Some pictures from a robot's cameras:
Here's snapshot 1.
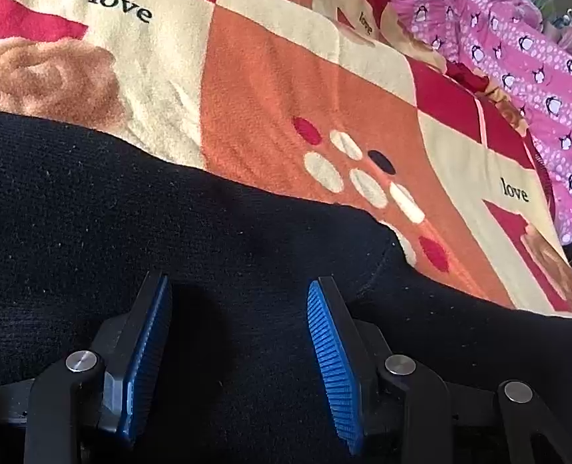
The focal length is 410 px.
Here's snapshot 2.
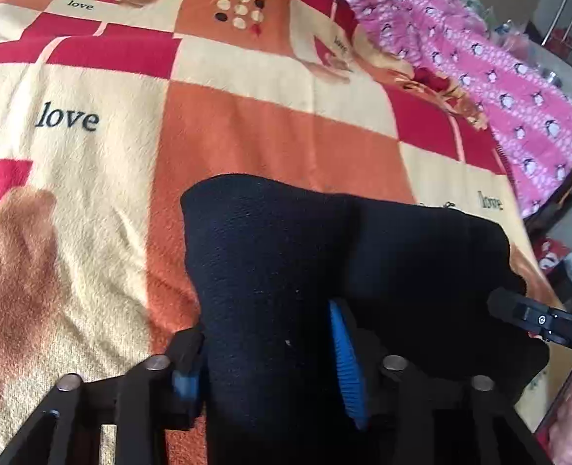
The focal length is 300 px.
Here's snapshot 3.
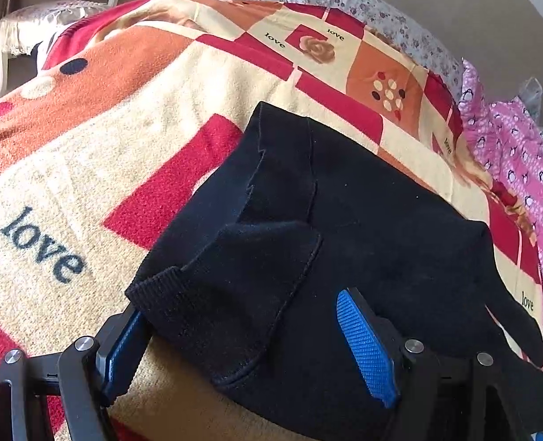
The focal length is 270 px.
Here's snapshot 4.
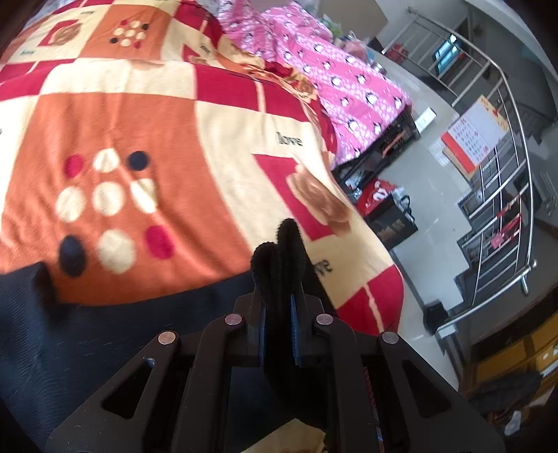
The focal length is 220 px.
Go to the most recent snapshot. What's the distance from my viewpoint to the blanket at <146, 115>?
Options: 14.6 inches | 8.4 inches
8.4 inches

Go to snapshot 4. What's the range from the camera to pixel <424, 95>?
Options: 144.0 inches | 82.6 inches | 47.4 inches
47.4 inches

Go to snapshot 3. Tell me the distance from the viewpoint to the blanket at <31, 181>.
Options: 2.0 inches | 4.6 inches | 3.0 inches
4.6 inches

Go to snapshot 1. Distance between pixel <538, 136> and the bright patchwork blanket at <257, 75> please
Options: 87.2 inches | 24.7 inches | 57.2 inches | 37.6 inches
37.6 inches

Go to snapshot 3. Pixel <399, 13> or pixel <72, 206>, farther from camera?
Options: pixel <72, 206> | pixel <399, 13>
pixel <399, 13>

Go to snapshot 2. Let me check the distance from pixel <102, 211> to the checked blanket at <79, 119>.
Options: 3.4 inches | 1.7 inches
3.4 inches

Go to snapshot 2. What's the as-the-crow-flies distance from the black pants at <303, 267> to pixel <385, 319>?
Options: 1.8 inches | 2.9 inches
1.8 inches

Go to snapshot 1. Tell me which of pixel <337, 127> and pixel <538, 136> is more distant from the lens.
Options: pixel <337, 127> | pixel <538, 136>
pixel <538, 136>

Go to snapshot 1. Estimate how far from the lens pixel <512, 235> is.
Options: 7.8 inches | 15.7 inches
15.7 inches

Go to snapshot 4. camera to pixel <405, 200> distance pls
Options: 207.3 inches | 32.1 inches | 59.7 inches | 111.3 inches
59.7 inches

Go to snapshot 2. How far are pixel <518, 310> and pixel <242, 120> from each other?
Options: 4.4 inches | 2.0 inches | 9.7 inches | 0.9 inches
9.7 inches

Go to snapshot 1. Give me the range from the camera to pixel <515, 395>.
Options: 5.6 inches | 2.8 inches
2.8 inches

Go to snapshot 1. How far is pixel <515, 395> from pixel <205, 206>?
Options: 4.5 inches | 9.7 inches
4.5 inches

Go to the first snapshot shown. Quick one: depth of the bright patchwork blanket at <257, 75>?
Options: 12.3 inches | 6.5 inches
12.3 inches

